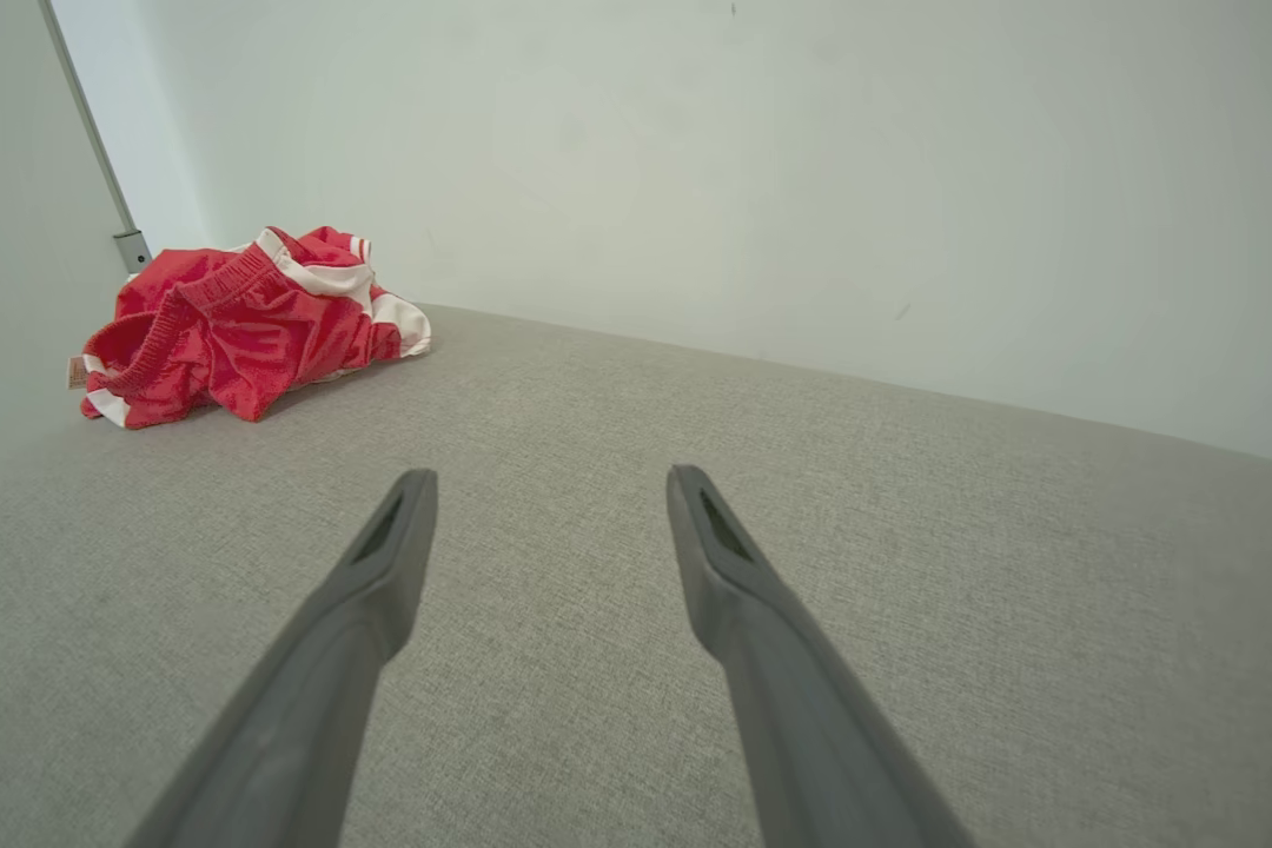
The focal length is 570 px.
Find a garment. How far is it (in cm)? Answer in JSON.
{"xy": [249, 322], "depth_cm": 35.7}
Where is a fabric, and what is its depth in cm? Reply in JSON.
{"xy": [1055, 575], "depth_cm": 22.2}
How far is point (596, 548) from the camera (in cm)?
25.3
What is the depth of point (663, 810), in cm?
17.0
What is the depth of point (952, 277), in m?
0.491
